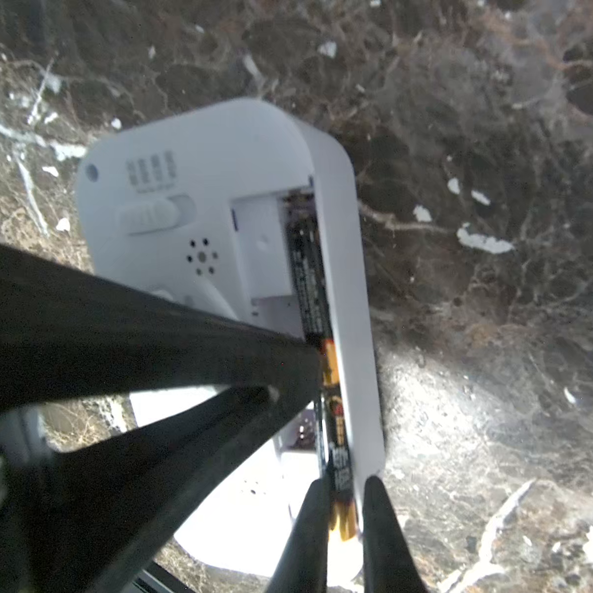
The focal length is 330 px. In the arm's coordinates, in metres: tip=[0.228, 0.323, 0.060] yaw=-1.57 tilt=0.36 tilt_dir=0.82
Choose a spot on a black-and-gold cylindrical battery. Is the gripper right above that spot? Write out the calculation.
Black-and-gold cylindrical battery: at (341, 461)
Going straight down, the gripper lands at: (349, 480)
Gap right in the picture ~ -0.002 m
Gap up in the picture ~ 0.006 m
Picture right, in the arm's axes = (cos(yaw), sin(yaw)) = (cos(-1.57), sin(-1.57)) = (0.001, -1.000)
Picture up, in the arm's axes = (-sin(yaw), cos(yaw)) = (1.000, 0.001)
Move = gap right * picture right + gap up * picture up = -0.002 * (0.001, -1.000) + 0.006 * (1.000, 0.001) = (0.006, 0.002) m
Goal = tip + move = (0.228, 0.323) + (0.006, 0.002) = (0.234, 0.325) m
Length of the move = sqrt(0.006**2 + 0.002**2) = 0.006 m
Lined up (within 0.02 m)? 0.006 < 0.02, so yes
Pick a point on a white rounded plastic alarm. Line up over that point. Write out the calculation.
White rounded plastic alarm: at (206, 169)
Going straight down, the gripper lands at: (349, 480)
Gap right in the picture ~ -0.034 m
Gap up in the picture ~ 0.082 m
Picture right, in the arm's axes = (cos(yaw), sin(yaw)) = (cos(-1.57), sin(-1.57)) = (0.001, -1.000)
Picture up, in the arm's axes = (-sin(yaw), cos(yaw)) = (1.000, 0.001)
Move = gap right * picture right + gap up * picture up = -0.034 * (0.001, -1.000) + 0.082 * (1.000, 0.001) = (0.082, 0.034) m
Goal = tip + move = (0.228, 0.323) + (0.082, 0.034) = (0.310, 0.357) m
Length of the move = sqrt(0.082**2 + 0.034**2) = 0.089 m
Lined up already (within 0.02 m)? 0.089 >= 0.02, so no
